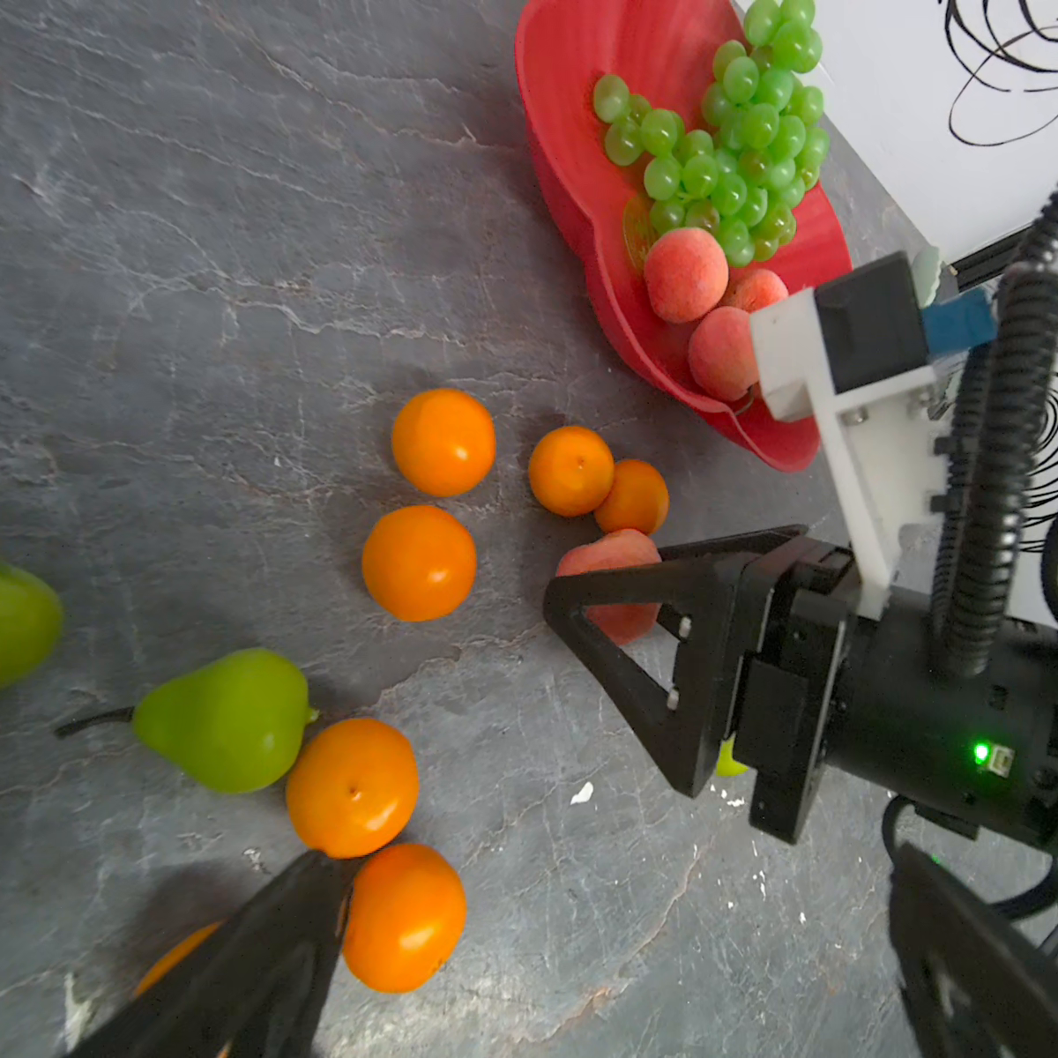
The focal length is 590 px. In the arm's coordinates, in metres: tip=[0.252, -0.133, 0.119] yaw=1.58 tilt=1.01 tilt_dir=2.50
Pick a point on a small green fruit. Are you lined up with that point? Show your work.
Small green fruit: pixel (226, 721)
Spot straight below the gripper: (396, 811)
Gap right in the picture ≈ -0.041 m
Gap up in the picture ≈ 0.021 m
Picture right, in the arm's axes = (cos(yaw), sin(yaw)) = (cos(1.58), sin(1.58)) = (-0.009, 1.000)
Picture up, in the arm's axes = (-sin(yaw), cos(yaw)) = (-1.000, -0.009)
Move = gap right × picture right + gap up × picture up = -0.041 × (-0.009, 1.000) + 0.021 × (-1.000, -0.009) = (-0.021, -0.041) m
Goal = tip + move = (0.252, -0.133) + (-0.021, -0.041) = (0.231, -0.174) m
Distance to move = √((-0.021)² + (-0.041)²) = 0.046 m
Lined up (within 0.02 m)? 0.046 ≥ 0.02, so no
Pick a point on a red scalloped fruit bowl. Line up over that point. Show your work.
Red scalloped fruit bowl: pixel (649, 41)
Spot straight below the gripper: (396, 811)
Gap right in the picture ≈ 0.102 m
Gap up in the picture ≈ 0.337 m
Picture right, in the arm's axes = (cos(yaw), sin(yaw)) = (cos(1.58), sin(1.58)) = (-0.009, 1.000)
Picture up, in the arm's axes = (-sin(yaw), cos(yaw)) = (-1.000, -0.009)
Move = gap right × picture right + gap up × picture up = 0.102 × (-0.009, 1.000) + 0.337 × (-1.000, -0.009) = (-0.338, 0.099) m
Goal = tip + move = (0.252, -0.133) + (-0.338, 0.099) = (-0.086, -0.034) m
Distance to move = √((-0.338)² + 0.099²) = 0.352 m
Lined up before moving (within 0.02 m)? 0.352 ≥ 0.02, so no
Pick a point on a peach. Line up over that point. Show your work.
Peach: pixel (684, 262)
Spot straight below the gripper: (396, 811)
Gap right in the picture ≈ 0.116 m
Gap up in the picture ≈ 0.214 m
Picture right, in the arm's axes = (cos(yaw), sin(yaw)) = (cos(1.58), sin(1.58)) = (-0.009, 1.000)
Picture up, in the arm's axes = (-sin(yaw), cos(yaw)) = (-1.000, -0.009)
Move = gap right × picture right + gap up × picture up = 0.116 × (-0.009, 1.000) + 0.214 × (-1.000, -0.009) = (-0.215, 0.114) m
Goal = tip + move = (0.252, -0.133) + (-0.215, 0.114) = (0.037, -0.019) m
Distance to move = √((-0.215)² + 0.114²) = 0.243 m
Lined up before moving (within 0.02 m)? 0.243 ≥ 0.02, so no
